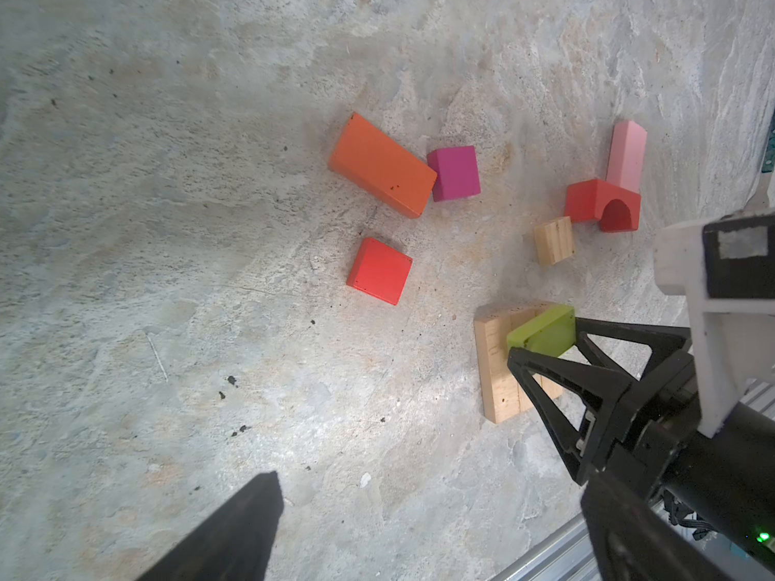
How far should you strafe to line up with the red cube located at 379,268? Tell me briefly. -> That's 2.9 cm to the left.
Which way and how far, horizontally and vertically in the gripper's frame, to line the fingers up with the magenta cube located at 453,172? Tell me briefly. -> Go 1.7 cm to the right and 5.3 cm up.
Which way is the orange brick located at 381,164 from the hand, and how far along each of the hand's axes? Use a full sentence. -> Travel 2.7 cm to the left, 6.0 cm up and 14.9 cm forward.
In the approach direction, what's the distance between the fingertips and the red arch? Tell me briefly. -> Roughly 21.1 cm.
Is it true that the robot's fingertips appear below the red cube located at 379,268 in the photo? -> Yes.
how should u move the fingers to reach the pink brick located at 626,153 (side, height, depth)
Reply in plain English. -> 17.8 cm to the right, 5.4 cm up and 26.5 cm forward in the hand's frame.
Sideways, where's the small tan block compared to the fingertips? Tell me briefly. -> Maybe 10.0 cm to the right.
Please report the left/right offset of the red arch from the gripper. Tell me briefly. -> I'd say 13.7 cm to the right.
